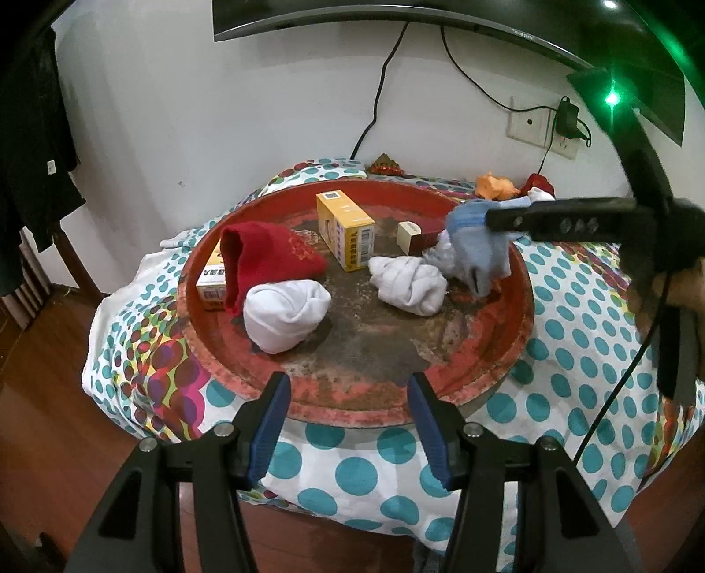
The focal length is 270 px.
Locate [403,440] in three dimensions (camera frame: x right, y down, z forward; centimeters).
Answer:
(3.4, 8.5, 15.1)

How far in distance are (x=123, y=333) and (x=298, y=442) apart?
39.8 centimetres

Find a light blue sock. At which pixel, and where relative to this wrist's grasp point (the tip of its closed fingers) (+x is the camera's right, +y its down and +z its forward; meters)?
[477,251], offset (0.102, -0.076, 0.062)

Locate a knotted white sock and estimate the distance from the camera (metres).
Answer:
(407, 280), 0.212 metres

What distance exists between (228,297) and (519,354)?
208mm

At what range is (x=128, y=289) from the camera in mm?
459

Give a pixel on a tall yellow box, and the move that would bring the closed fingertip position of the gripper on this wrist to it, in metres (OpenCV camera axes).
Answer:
[346,229], offset (-0.001, -0.099, 0.099)

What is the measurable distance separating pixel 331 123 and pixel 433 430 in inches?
20.44

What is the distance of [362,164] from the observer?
45.3cm

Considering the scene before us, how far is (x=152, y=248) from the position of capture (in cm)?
73.3

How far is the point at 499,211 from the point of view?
168 millimetres

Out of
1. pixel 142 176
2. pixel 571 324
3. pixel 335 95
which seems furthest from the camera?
pixel 142 176

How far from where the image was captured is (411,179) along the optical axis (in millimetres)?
450

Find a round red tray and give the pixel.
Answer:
(352, 410)

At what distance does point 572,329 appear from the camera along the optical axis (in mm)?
204

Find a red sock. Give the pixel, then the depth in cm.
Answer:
(269, 260), 19.4 cm

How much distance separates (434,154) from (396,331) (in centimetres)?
39.7

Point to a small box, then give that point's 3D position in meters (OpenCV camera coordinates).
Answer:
(211, 282), at (-0.116, -0.019, 0.210)

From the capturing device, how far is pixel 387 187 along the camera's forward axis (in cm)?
34.4

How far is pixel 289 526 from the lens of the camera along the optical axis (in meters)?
0.510

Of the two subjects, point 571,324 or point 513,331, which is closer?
point 513,331

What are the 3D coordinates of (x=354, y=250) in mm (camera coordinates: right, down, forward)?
(6, -49, 247)

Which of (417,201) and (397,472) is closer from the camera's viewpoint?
(397,472)
